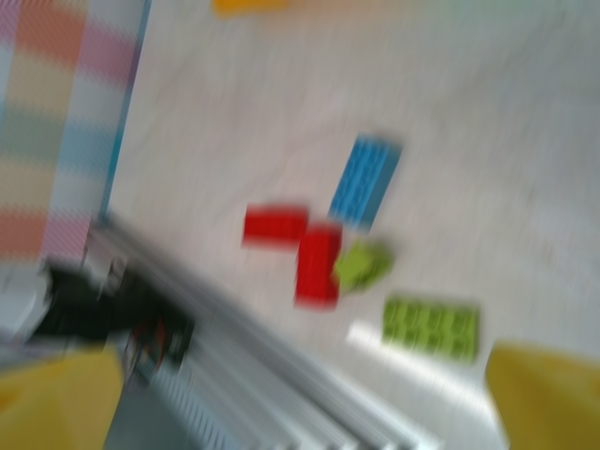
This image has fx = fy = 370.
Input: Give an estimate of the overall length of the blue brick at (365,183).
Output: 0.062 metres
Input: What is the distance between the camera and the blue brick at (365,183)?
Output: 0.279 metres
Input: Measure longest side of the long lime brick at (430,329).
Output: 0.063 metres
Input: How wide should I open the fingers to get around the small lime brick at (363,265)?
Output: 0.044 metres
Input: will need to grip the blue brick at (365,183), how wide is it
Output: 0.037 metres
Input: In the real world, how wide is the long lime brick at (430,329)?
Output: 0.034 metres
